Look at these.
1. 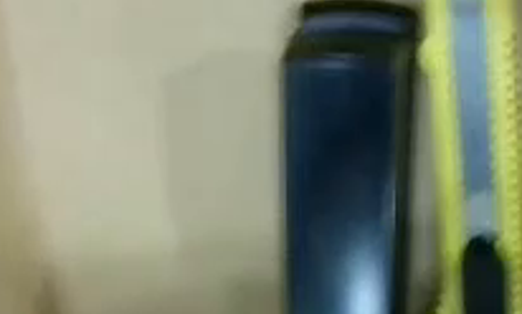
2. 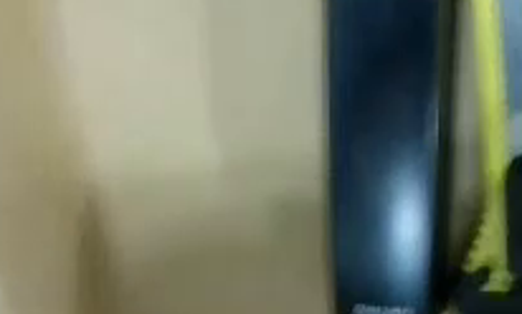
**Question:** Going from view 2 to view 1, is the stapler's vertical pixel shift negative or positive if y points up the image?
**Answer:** Negative

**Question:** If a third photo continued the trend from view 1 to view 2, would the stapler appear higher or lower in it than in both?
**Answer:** Higher

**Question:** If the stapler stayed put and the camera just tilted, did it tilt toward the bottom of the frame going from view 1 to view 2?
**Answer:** Yes

